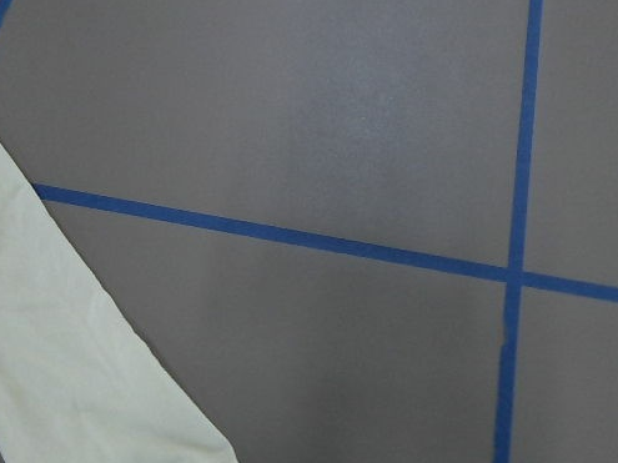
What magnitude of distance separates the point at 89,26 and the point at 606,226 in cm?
39.5

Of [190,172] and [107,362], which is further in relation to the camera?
[190,172]

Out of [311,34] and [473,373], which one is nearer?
[473,373]

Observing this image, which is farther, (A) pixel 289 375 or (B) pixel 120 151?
(B) pixel 120 151

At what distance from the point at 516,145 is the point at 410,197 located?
86 millimetres

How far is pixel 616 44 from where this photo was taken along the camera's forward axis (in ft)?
1.404

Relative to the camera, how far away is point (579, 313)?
1.207 ft

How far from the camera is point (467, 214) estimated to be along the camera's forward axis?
1.269ft

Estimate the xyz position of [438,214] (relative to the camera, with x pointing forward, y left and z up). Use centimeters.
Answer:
(38.7, -8.7, 1.2)

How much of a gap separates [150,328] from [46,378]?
0.221 ft

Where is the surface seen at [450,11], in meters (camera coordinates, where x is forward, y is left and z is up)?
(0.435, -0.107, 0.167)

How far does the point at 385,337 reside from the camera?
362 mm

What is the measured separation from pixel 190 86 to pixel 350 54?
119 mm

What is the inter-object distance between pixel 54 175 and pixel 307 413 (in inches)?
9.16

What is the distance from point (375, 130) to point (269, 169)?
80 millimetres

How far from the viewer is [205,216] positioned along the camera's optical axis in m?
0.385

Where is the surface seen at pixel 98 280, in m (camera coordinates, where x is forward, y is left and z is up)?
(0.372, 0.136, -0.031)

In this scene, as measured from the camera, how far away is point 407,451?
0.342 metres

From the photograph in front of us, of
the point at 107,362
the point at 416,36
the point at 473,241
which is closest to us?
the point at 107,362

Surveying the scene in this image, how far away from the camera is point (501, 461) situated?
0.341m

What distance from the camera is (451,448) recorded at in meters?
0.343

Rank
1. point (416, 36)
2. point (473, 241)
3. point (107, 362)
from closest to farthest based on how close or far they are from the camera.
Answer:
point (107, 362)
point (473, 241)
point (416, 36)

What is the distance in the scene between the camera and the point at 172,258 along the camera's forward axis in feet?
1.235
